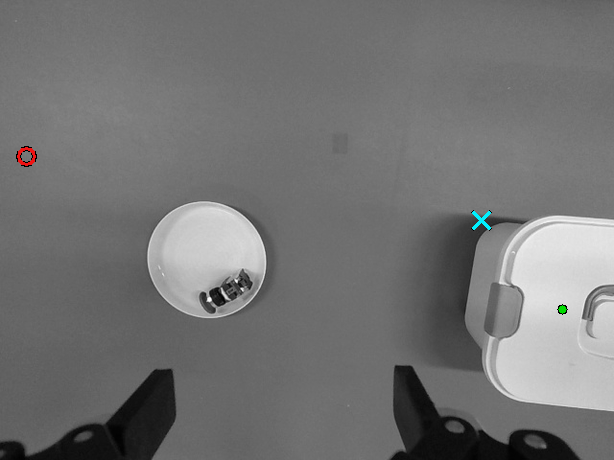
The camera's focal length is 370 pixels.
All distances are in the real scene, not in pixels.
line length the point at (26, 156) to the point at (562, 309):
0.776 m.
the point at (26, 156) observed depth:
0.570 m.
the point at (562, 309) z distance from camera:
0.432 m.
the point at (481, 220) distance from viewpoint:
0.577 m.
